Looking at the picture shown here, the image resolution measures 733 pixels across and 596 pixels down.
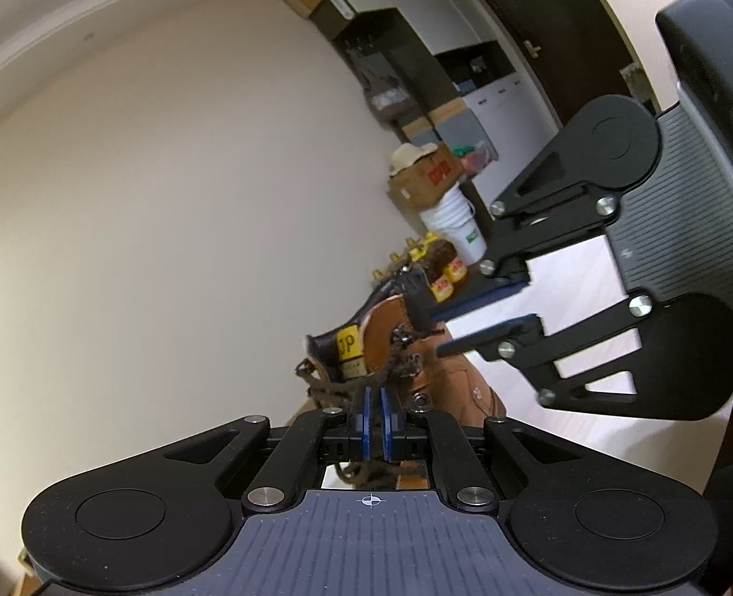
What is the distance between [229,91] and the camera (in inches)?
65.20

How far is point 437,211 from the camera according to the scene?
6.896ft

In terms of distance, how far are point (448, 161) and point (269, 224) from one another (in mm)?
1174

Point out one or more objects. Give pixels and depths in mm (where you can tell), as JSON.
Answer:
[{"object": "brown lace", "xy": [393, 360]}, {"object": "plain white wall", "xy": [179, 231], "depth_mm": 1560}, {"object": "dark sleeve", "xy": [731, 498]}, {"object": "white bucket", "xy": [458, 227], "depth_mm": 2130}, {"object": "cardboard box", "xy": [427, 177], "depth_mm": 1991}]

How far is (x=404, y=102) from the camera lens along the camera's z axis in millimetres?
2172

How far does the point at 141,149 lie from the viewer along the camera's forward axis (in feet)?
4.648

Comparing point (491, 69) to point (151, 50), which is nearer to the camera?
point (151, 50)

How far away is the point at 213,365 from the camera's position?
1653 mm

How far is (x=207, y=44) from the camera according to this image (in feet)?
5.077

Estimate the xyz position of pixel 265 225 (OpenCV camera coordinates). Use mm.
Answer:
(-532, -384, 1809)

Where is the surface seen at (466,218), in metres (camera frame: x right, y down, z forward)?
(0.623, -0.501, 2.139)

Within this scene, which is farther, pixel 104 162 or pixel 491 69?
pixel 491 69

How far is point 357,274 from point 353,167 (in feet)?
2.192

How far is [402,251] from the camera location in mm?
2279

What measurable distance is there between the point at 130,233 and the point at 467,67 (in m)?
3.054

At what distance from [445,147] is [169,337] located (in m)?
1.948

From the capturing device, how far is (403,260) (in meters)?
2.074

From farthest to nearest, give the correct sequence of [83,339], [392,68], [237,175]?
[392,68] > [237,175] > [83,339]
